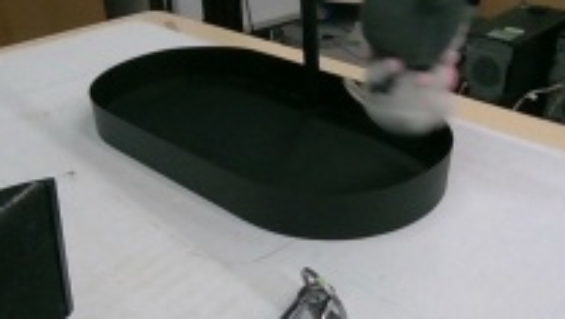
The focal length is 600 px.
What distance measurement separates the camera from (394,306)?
280mm

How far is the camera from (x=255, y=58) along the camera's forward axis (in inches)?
20.36

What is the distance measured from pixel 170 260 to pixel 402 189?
0.428 feet

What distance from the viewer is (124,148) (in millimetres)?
421

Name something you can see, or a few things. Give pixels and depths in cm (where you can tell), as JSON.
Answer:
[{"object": "black oval tray", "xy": [156, 124]}, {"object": "grey plush toy", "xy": [410, 6], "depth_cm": 32.7}]

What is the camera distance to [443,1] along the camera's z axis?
1.057 ft

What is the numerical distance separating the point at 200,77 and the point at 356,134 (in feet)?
0.578

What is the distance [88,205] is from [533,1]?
2.368 m

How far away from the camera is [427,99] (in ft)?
1.190

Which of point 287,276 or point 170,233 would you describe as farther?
point 170,233

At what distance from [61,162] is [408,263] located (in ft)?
0.827

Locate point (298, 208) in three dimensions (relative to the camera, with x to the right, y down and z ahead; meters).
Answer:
(0.009, 0.027, 0.320)

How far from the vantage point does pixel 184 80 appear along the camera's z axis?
54.0 cm

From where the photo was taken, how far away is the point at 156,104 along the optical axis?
49.9 centimetres

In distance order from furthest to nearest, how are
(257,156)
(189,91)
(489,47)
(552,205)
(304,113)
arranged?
(489,47), (189,91), (304,113), (257,156), (552,205)

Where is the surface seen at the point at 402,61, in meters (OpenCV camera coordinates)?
(0.070, -0.057, 0.347)

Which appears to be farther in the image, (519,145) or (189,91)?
(189,91)

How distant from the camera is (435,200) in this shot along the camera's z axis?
0.347m
